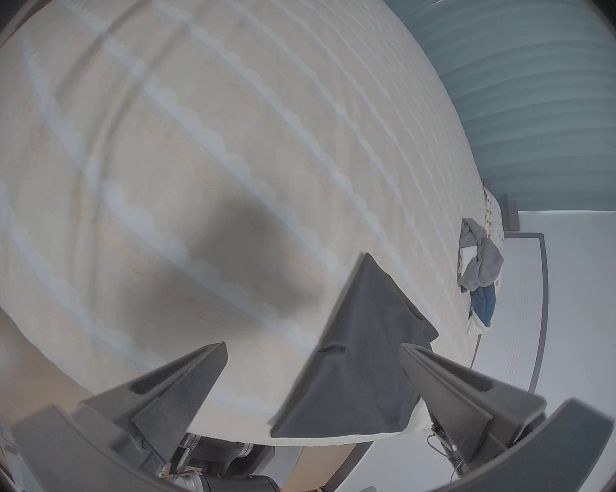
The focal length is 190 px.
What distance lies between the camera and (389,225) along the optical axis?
0.244 metres

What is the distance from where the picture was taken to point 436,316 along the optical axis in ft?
1.192

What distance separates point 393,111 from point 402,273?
0.282 m

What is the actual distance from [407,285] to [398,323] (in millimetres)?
67

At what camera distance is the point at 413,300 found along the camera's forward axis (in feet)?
0.951

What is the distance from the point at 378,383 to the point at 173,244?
0.968ft

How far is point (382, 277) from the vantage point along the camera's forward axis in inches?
8.57

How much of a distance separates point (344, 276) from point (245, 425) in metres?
0.182

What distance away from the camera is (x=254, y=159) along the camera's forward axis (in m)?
0.143

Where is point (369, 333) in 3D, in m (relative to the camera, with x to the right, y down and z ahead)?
(0.072, 0.104, 0.202)

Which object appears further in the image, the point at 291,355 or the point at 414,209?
the point at 414,209

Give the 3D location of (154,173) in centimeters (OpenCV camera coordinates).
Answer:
(-10.4, -5.0, 10.2)

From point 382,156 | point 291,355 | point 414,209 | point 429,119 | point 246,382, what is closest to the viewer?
point 246,382

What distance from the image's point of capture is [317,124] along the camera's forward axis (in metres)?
0.179

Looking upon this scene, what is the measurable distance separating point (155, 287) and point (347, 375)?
0.669ft

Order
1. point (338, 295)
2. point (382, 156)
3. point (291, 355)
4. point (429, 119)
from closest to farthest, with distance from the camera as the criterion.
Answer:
1. point (291, 355)
2. point (338, 295)
3. point (382, 156)
4. point (429, 119)

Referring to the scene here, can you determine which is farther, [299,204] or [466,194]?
[466,194]

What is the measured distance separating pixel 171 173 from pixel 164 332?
4.30 inches

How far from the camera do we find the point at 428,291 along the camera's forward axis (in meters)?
0.328

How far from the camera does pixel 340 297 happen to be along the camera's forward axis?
0.191 m

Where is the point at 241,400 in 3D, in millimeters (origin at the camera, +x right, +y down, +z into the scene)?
(-58, 131, 126)

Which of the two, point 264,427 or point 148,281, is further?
point 264,427

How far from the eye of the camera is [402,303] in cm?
24.2
